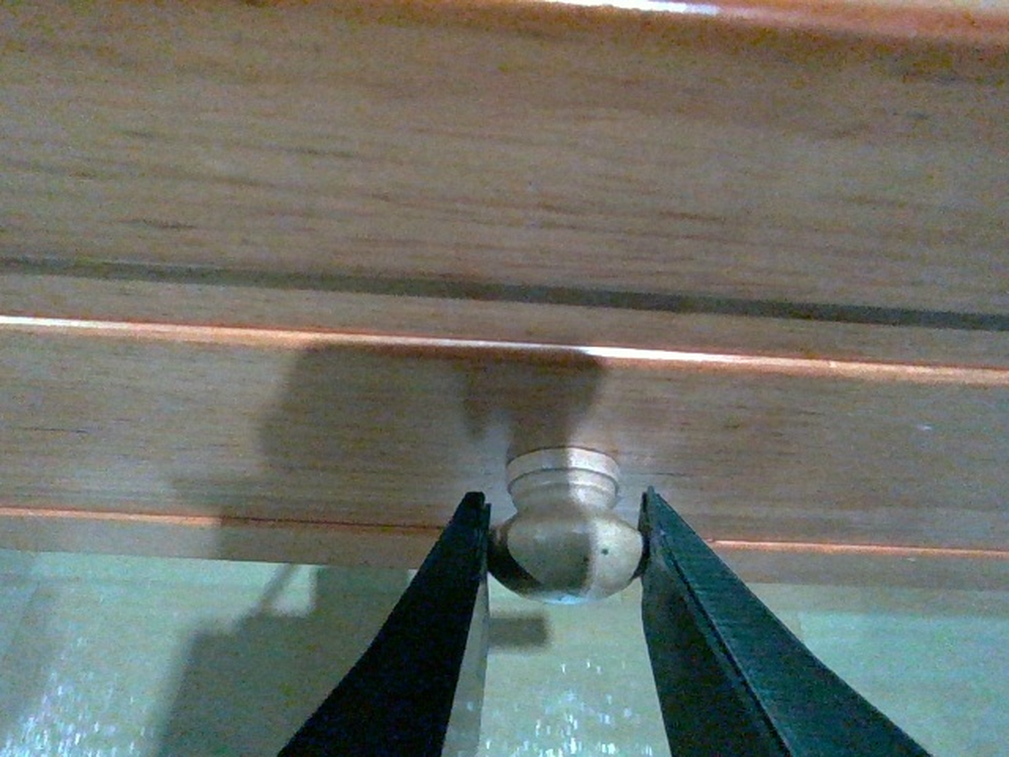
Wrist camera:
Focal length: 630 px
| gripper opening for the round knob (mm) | 19 |
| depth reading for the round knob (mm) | 86 |
